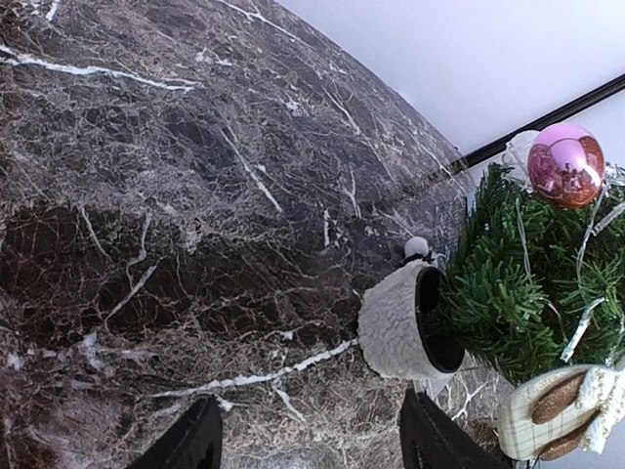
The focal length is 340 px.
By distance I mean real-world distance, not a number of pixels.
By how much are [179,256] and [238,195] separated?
7.3 centimetres

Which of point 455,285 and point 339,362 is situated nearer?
point 455,285

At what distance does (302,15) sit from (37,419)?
0.618 m

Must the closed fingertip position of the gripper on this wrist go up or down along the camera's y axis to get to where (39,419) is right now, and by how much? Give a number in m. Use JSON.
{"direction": "down", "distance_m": 0.034}

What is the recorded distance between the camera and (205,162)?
0.240 m

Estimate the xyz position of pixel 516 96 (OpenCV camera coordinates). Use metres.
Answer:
(0.550, -0.363, 0.697)

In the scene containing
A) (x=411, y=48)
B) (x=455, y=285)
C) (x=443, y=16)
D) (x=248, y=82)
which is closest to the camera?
(x=455, y=285)

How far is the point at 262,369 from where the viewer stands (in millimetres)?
210

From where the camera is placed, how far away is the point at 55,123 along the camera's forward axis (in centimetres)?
16.4

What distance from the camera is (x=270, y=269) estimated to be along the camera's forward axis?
24.8 cm

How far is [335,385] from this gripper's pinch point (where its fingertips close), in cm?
17.0

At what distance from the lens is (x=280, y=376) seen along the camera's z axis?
21.8cm

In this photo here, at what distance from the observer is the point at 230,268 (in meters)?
0.224

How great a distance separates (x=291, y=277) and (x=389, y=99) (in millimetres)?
473

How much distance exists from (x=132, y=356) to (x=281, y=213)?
0.164 m

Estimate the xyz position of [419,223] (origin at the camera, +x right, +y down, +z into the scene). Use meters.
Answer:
(0.167, -0.019, 0.468)

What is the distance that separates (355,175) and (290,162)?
0.105 metres

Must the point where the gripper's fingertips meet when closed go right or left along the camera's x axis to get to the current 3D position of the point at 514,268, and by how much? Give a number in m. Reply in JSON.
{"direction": "right", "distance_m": 0.127}

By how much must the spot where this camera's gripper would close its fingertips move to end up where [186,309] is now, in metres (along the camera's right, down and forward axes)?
(-0.073, -0.010, 0.098)

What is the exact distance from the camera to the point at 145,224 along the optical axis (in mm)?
191

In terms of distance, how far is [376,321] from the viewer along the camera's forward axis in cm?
27.1

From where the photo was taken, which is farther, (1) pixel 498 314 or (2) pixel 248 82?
(2) pixel 248 82

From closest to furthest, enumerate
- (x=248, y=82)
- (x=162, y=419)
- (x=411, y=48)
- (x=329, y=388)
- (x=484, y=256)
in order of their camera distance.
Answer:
1. (x=162, y=419)
2. (x=484, y=256)
3. (x=329, y=388)
4. (x=248, y=82)
5. (x=411, y=48)

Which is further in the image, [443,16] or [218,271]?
[443,16]

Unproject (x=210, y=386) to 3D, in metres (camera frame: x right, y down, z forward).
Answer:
(-0.056, 0.089, 0.181)

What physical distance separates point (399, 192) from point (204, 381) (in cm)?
36.8

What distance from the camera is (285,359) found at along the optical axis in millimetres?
227
